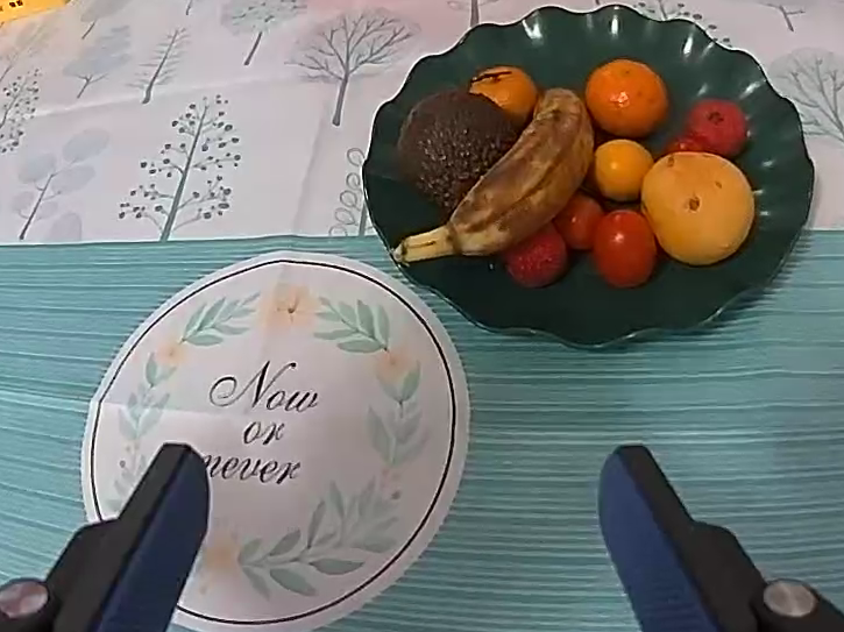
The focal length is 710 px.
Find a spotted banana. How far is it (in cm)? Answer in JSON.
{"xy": [524, 180], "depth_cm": 30.2}
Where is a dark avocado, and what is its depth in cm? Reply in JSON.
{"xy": [454, 143], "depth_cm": 34.1}
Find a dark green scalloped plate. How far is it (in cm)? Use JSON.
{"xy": [780, 120], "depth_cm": 34.6}
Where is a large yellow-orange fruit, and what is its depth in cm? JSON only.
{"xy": [699, 192], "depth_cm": 29.8}
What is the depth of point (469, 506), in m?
0.29
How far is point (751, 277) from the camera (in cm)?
29.8
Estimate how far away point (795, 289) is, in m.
0.32
